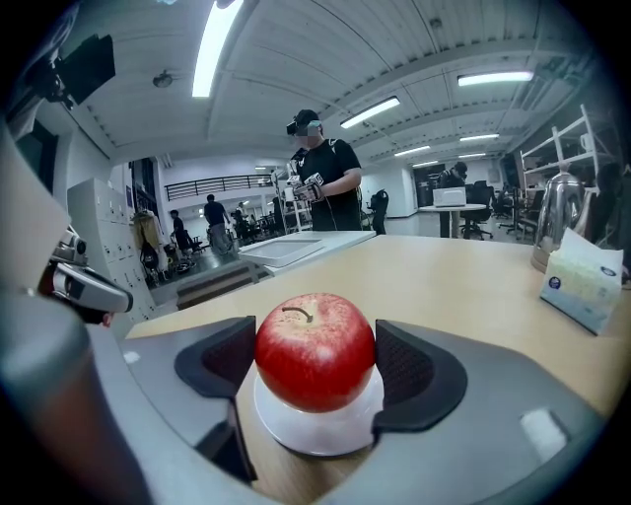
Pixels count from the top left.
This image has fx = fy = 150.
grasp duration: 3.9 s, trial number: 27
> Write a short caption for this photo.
Robot gripper around a red apple in a workshop
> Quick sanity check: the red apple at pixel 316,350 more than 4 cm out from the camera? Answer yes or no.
yes
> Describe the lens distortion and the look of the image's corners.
Strong fisheye curve with dark corners
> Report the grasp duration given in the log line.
The grasp duration is 3.9 s.
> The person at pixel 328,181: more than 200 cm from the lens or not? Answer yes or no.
no
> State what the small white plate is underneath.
The small white plate is under the red apple.
